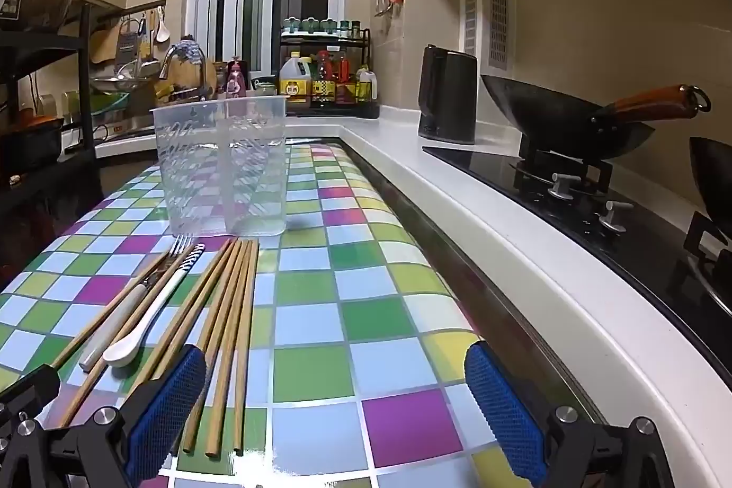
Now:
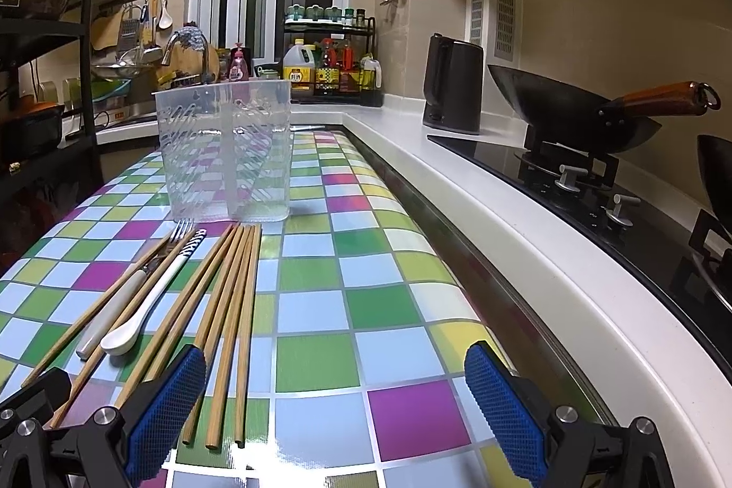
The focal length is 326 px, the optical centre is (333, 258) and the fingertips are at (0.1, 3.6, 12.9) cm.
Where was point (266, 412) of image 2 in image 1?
[263, 421]
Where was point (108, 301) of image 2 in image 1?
[110, 314]
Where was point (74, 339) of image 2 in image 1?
[77, 351]
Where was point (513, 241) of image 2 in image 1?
[505, 251]
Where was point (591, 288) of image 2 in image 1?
[582, 295]
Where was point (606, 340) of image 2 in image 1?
[597, 346]
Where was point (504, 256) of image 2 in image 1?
[498, 267]
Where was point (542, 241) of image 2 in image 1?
[535, 251]
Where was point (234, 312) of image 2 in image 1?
[233, 325]
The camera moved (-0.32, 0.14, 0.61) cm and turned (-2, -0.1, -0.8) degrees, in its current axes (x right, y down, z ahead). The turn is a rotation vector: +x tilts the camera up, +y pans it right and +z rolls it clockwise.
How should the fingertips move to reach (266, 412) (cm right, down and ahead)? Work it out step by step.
Same point in image 1: (263, 421)
Lens distortion: too large to triangulate
Depth ≈ 15.7 cm
Right of the camera ≈ -3.5 cm
Down from the camera ≈ 8.2 cm
Offset = (right, down, depth) - fingertips = (-3.5, 8.2, 15.7) - (0.1, 3.6, 12.9) = (-3.6, 4.6, 2.8) cm
Between the fingers? no
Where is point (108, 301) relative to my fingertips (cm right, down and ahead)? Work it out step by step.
Same point in image 1: (110, 314)
Lens distortion: too large to triangulate
Depth ≈ 20.6 cm
Right of the camera ≈ -17.3 cm
Down from the camera ≈ 3.3 cm
Offset = (right, down, depth) - fingertips = (-17.3, 3.3, 20.6) - (0.1, 3.6, 12.9) = (-17.4, -0.3, 7.7) cm
Between the fingers? no
